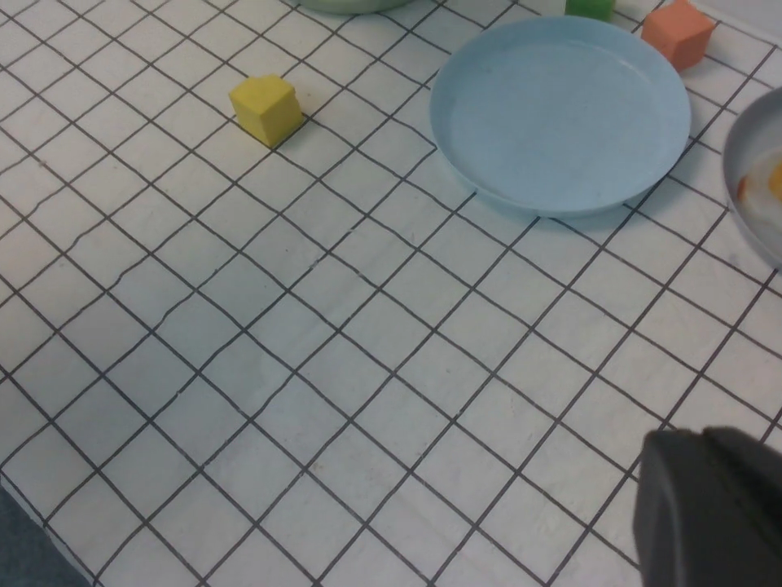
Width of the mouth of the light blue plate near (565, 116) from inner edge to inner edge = 0.173 meters
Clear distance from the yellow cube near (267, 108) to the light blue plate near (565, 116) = 0.100 meters
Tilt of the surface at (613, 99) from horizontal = 1 degree
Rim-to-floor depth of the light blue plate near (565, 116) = 0.016 meters
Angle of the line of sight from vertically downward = 31 degrees
